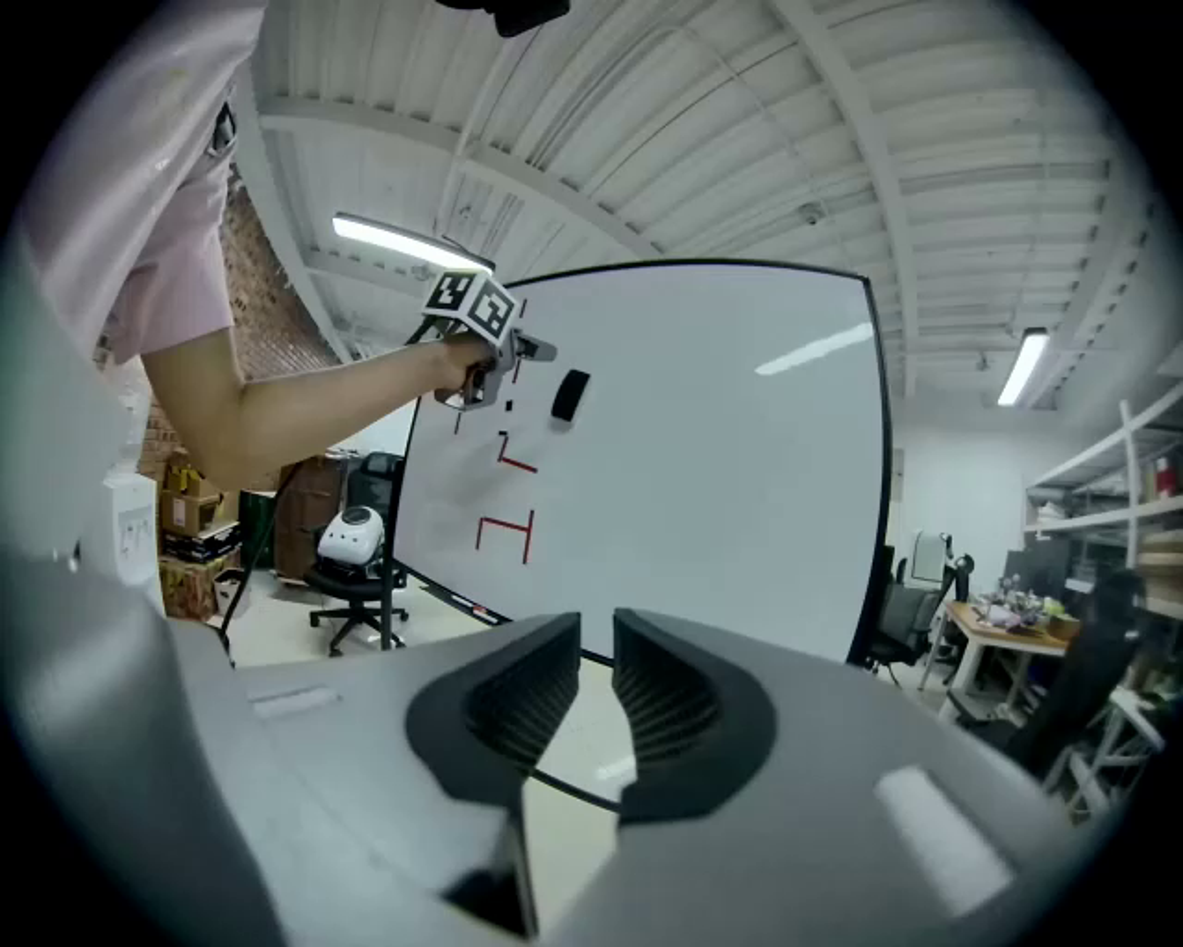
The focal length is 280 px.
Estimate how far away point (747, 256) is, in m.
1.560
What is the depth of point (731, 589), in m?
0.441
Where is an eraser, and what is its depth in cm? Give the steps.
Location: (570, 393)
Edge pixels: (558, 420), (578, 370)
Apparent span = sqrt((578 - 558)^2 + (420 - 370)^2) = 54 px
True span: about 11.9 cm
Distance = focal length * true span / apparent span = 280 * 11.9 / 54 = 61.7 cm
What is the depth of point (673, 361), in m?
0.528
